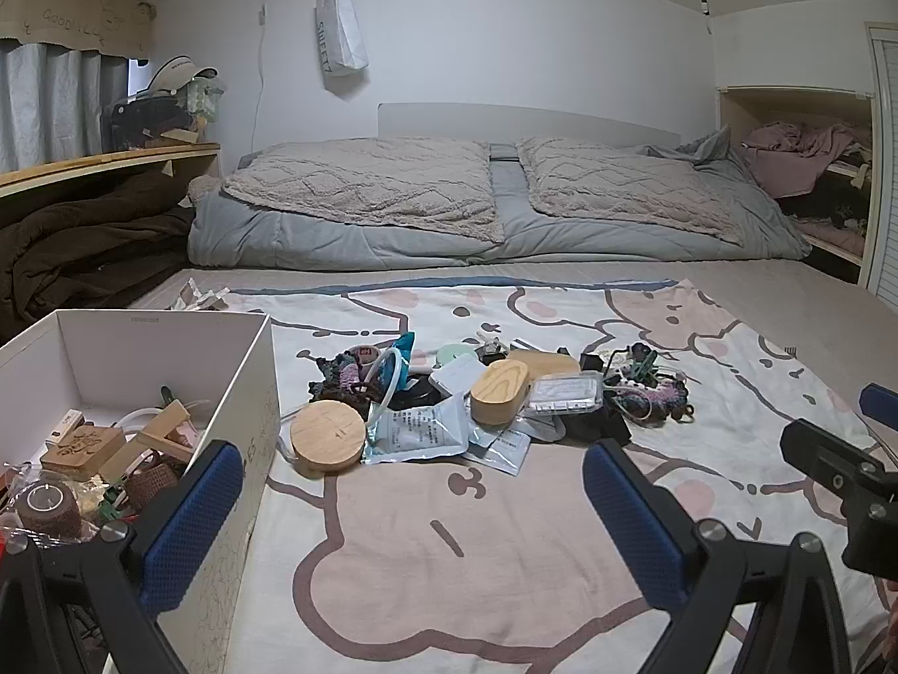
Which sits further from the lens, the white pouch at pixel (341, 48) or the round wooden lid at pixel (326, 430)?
Looks like the white pouch.

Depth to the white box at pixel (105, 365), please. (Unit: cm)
34.0 centimetres, roughly.

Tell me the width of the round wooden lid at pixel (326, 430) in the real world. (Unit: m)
0.066 metres or so.

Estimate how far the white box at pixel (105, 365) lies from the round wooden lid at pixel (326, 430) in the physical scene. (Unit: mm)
It's about 251 millimetres.

